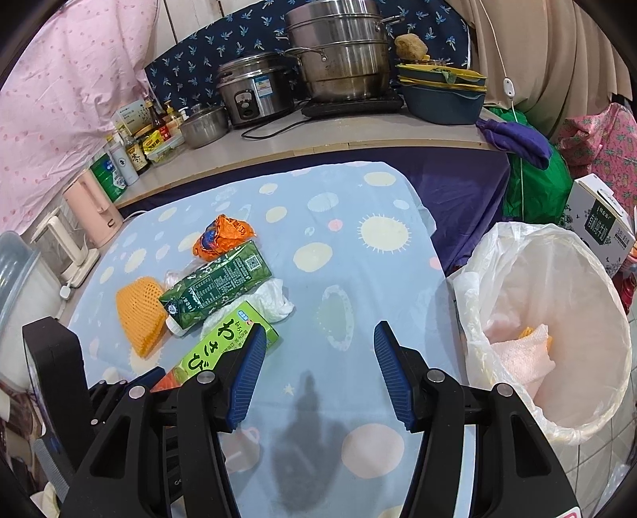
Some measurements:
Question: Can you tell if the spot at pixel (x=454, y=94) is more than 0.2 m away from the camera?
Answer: yes

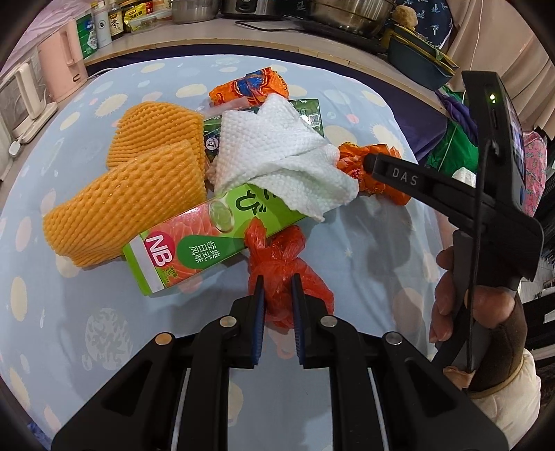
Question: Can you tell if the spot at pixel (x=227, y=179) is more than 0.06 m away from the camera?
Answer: yes

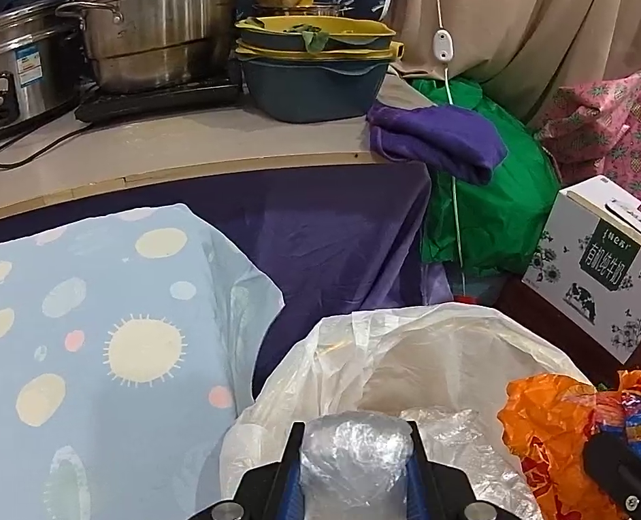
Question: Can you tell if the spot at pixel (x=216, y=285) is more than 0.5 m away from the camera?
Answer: no

